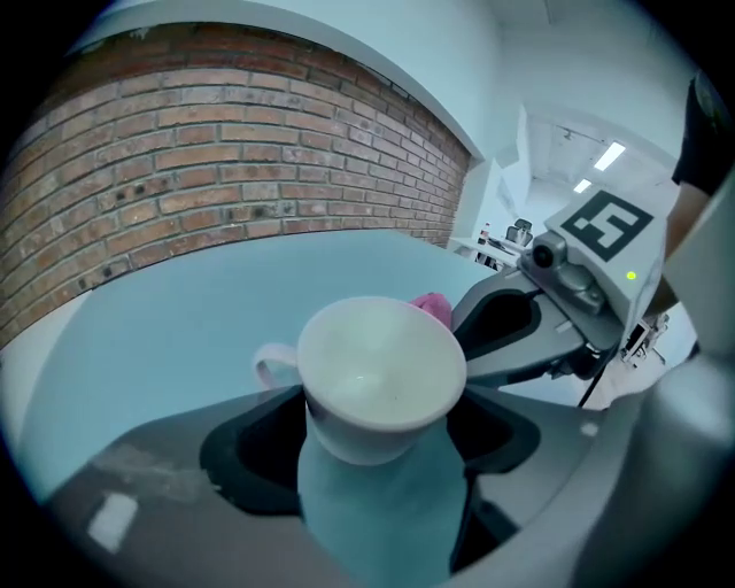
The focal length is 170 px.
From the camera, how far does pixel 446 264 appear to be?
502 millimetres

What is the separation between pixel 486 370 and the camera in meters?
0.09

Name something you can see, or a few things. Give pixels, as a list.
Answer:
- handle (272, 365)

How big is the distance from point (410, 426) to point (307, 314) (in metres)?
0.20

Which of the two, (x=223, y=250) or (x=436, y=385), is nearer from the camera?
(x=436, y=385)

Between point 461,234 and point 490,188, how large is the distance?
0.47m

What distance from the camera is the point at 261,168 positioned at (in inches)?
14.68

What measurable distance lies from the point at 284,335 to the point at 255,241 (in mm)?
417

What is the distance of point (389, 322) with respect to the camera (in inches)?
4.12

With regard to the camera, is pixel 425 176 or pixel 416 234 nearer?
pixel 425 176

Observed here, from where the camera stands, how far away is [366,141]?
52.9 centimetres

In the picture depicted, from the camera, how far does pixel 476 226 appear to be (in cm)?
120.6

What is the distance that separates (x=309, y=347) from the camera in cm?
8.9

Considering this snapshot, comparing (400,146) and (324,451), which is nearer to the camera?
(324,451)

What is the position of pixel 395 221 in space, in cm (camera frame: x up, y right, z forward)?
(41.7, 12.9, 86.4)

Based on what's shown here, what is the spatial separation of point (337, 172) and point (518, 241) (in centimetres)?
305.4

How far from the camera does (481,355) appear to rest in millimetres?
99

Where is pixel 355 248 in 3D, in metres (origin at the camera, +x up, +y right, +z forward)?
(0.151, -0.046, 0.497)
